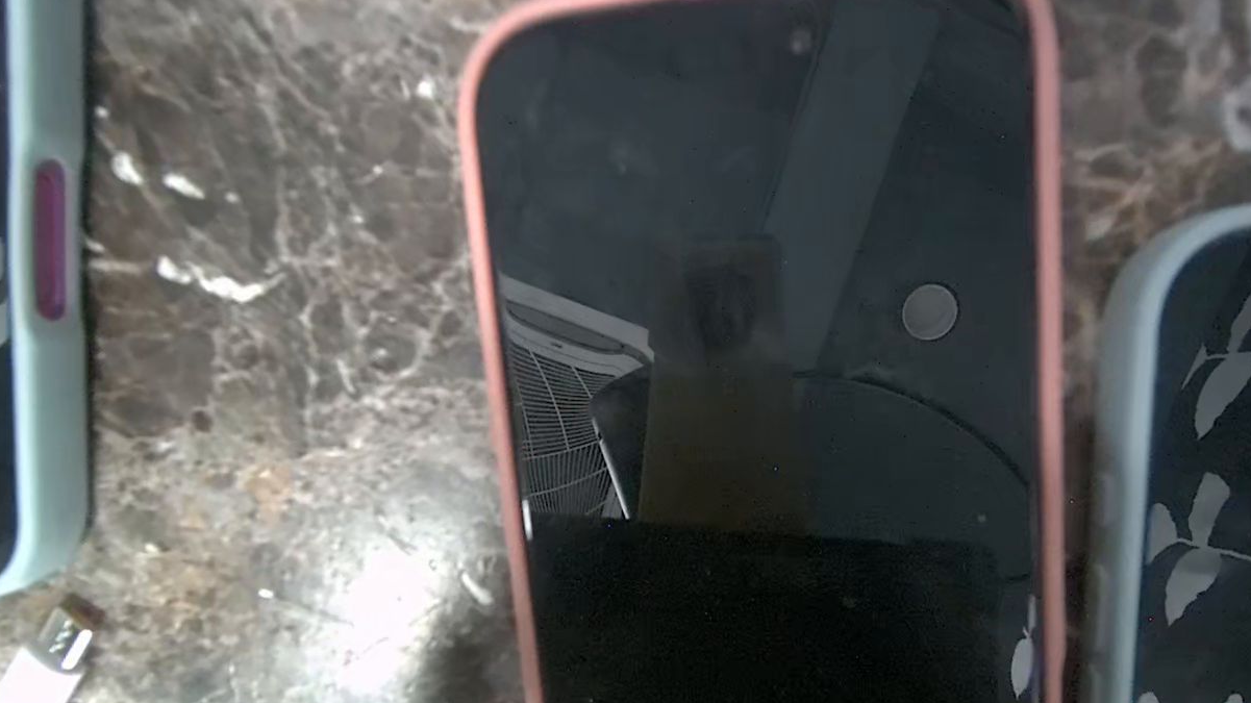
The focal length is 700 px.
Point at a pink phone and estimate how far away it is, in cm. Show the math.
Location: (762, 141)
Edge pixels: (503, 511), (1061, 465)
Apparent size = √((1061 - 503)² + (511 - 465)²) = 560 px
Physical size ≈ 7.6 cm
Distance = focal length × physical size / apparent size = 700 × 7.6 / 560 = 9.5 cm
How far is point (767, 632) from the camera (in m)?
0.099
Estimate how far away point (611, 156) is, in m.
0.091
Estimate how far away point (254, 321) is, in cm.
10.7
